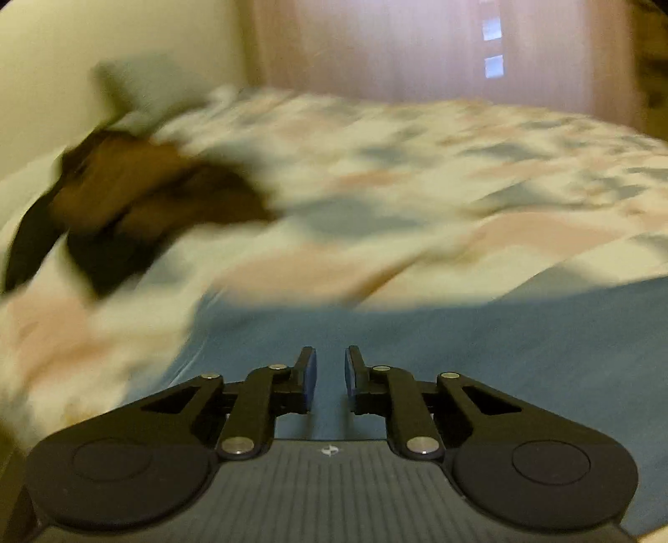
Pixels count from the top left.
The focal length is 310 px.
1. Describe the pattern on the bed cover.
It has a patchy print of cream, peach and grey-blue shapes.
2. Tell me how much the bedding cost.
I can't tell the bedding's price from a photo.
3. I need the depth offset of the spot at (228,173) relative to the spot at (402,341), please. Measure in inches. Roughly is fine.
5
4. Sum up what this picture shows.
A black two-fingered gripper is held open in front of a bed with patterned bedding, a plain blue cloth, a dark brown and black heap of fabric and a cushion, with pale curtains behind.
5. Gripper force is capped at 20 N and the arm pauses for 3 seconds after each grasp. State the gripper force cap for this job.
The gripper force is capped at 20 N.
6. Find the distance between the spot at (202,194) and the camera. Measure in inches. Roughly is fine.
13
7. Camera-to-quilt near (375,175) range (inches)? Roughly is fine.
17
